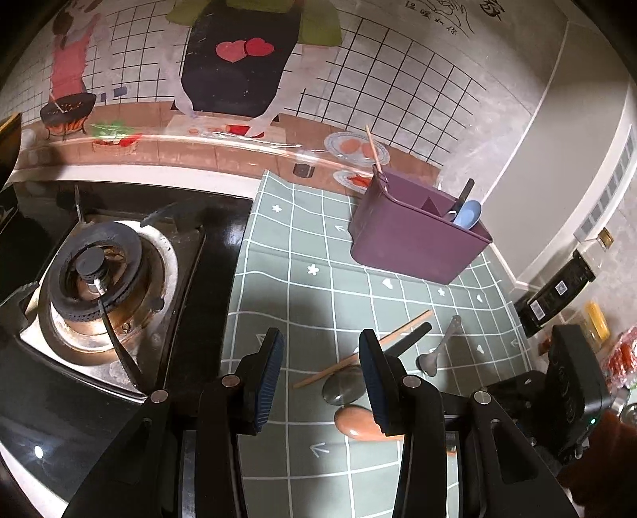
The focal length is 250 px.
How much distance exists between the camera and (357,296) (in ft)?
0.904

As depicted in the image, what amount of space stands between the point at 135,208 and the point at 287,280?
229mm

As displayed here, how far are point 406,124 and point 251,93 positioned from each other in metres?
0.249

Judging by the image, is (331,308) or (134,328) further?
(331,308)

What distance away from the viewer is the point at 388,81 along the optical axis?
0.912 feet

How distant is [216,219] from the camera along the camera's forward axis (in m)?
0.282

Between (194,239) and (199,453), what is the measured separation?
0.778 feet

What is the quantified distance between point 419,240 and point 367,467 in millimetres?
251

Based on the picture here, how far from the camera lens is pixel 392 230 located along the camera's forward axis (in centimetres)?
27.0

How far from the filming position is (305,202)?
369 millimetres

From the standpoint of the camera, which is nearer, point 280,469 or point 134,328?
point 280,469

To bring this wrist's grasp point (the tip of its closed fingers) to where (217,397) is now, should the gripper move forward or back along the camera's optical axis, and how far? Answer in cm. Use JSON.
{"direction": "back", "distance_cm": 6.5}

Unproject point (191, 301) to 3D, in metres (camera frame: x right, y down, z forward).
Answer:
(-0.118, 0.030, 0.203)

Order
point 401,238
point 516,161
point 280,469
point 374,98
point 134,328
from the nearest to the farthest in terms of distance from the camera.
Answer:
point 280,469
point 134,328
point 401,238
point 374,98
point 516,161

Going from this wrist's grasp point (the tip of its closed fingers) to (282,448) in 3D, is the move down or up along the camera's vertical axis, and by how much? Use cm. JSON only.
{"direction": "down", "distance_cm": 10.0}

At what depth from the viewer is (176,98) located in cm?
26.4

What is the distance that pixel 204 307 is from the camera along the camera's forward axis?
204 millimetres

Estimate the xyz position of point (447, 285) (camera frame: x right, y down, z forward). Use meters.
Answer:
(0.202, 0.025, 0.349)

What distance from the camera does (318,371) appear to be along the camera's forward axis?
0.667ft

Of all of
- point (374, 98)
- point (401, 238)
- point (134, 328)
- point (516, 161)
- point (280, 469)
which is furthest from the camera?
point (516, 161)

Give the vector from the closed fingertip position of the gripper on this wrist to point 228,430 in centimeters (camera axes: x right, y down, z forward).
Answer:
(-2.5, 1.0, -7.7)

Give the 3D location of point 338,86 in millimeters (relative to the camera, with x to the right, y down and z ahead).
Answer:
(28, -268, 286)

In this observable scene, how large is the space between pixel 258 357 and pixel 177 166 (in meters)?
0.392

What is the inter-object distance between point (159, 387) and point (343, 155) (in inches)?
15.62

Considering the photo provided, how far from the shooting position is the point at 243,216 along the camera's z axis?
299 millimetres

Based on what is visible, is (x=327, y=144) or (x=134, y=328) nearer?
(x=134, y=328)

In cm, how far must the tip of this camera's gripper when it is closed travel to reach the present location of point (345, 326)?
12.0
